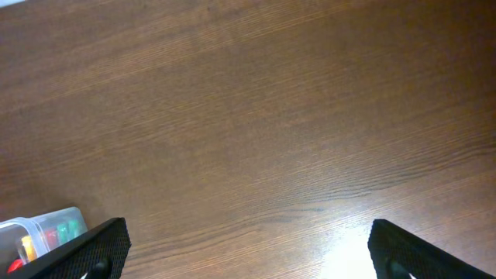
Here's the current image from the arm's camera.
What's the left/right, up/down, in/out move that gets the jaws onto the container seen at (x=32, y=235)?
Left by 22.8 centimeters, down by 13.4 centimeters and forward by 12.5 centimeters.

